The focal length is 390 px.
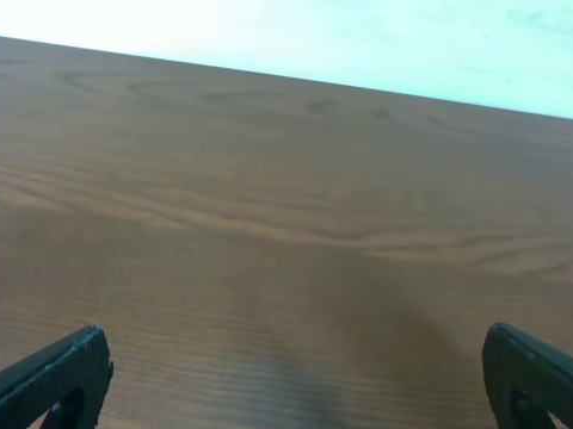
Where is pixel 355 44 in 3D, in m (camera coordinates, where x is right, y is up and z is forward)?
(0.101, 0.249, 0.563)

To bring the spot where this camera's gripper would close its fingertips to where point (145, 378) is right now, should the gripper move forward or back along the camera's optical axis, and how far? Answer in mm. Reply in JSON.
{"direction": "forward", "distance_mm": 138}

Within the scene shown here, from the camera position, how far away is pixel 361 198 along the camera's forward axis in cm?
38.5

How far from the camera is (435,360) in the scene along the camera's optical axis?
0.262 metres

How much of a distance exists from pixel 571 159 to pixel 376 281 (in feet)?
1.221

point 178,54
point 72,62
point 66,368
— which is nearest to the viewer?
point 66,368

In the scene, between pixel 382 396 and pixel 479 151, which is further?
pixel 479 151

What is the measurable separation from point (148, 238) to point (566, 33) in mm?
592

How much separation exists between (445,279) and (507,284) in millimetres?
54

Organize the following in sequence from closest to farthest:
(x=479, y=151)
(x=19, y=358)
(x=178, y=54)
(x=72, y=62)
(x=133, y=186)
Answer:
(x=19, y=358) → (x=133, y=186) → (x=479, y=151) → (x=72, y=62) → (x=178, y=54)

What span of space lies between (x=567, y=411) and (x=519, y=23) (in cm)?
60.1

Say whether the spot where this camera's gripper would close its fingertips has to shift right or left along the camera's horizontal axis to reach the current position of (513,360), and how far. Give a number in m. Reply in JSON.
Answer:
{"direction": "right", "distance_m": 0.047}

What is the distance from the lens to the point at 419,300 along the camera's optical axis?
29.8 centimetres

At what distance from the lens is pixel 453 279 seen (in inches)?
12.51

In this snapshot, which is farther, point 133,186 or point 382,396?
point 133,186

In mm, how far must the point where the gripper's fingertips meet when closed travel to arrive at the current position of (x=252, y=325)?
179

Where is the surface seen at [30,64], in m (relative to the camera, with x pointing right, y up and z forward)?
(-0.347, 0.203, 0.522)

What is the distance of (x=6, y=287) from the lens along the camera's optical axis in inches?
10.53

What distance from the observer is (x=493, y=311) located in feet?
0.979

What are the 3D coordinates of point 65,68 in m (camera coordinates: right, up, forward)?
(-0.303, 0.200, 0.527)

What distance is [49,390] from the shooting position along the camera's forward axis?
0.077 metres

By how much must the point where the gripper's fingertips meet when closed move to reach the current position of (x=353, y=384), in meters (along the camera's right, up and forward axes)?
(0.042, -0.073, 0.149)

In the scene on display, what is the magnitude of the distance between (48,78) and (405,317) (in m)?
0.519

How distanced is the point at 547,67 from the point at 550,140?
0.109 metres

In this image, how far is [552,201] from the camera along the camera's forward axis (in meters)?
0.416

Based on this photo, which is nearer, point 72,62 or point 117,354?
point 117,354

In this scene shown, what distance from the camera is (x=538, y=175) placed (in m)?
0.453
